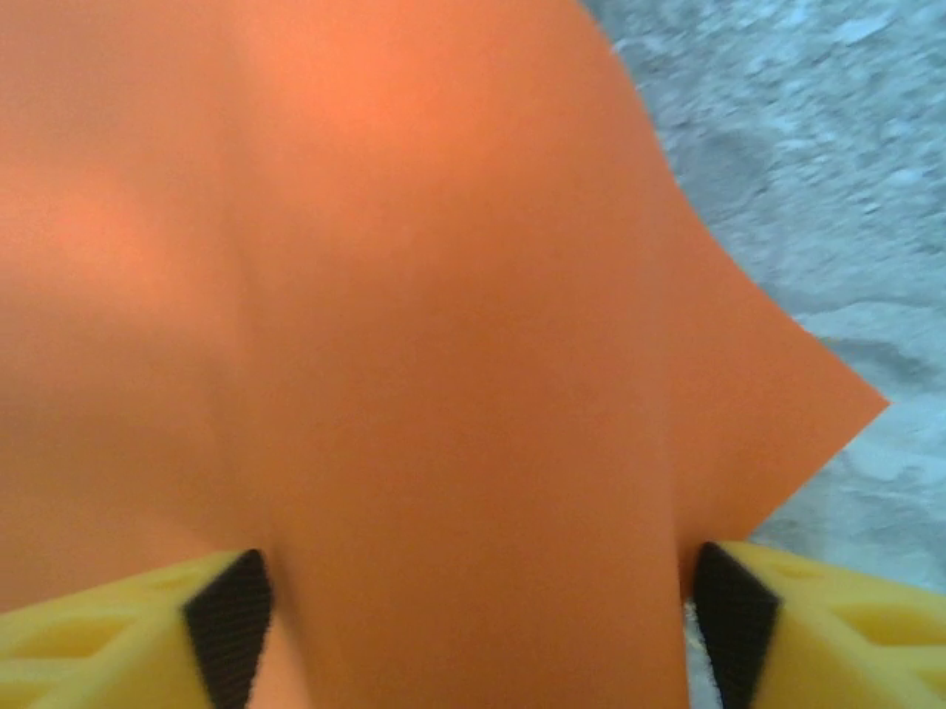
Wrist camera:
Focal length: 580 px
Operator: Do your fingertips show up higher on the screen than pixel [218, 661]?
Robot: Yes
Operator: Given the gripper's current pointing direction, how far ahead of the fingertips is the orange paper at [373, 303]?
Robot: Approximately 1.7 cm
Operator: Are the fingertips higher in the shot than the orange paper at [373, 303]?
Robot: No
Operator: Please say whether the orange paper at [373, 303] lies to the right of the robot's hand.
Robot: No
